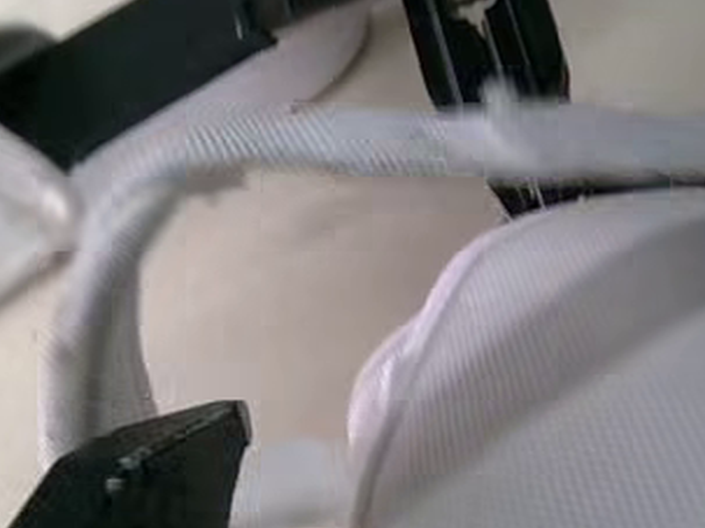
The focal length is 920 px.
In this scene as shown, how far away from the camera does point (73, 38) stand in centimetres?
32.9

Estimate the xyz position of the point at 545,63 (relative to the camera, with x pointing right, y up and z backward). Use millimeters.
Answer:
(37, 38, -176)

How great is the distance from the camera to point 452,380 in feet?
0.383

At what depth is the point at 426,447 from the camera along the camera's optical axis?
10.9 cm

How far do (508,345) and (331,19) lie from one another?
0.602 ft

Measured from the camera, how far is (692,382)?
0.318 feet

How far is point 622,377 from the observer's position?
0.101 meters

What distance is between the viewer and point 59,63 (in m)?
0.320

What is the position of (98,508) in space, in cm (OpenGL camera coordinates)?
(-1.8, -1.8, -6.7)

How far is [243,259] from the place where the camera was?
0.819 feet

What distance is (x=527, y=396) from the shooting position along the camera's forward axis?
106 millimetres

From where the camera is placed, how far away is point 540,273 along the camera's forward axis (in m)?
0.124

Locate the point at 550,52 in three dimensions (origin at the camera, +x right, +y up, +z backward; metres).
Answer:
(0.038, 0.040, -0.177)

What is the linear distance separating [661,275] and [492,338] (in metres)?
0.023

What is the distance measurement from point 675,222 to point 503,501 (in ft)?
0.163

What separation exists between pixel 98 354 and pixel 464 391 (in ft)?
0.143
